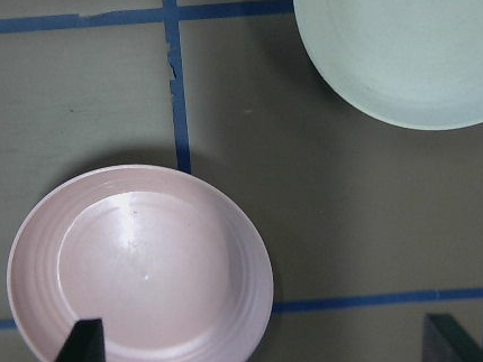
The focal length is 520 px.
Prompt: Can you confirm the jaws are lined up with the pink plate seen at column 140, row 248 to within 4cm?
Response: no

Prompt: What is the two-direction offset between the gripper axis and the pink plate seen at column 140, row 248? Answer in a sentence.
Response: It's 7.7cm left and 5.7cm down.

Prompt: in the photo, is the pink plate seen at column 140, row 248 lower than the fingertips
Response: No.

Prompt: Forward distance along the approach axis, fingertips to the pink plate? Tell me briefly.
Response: Around 25.0cm forward.

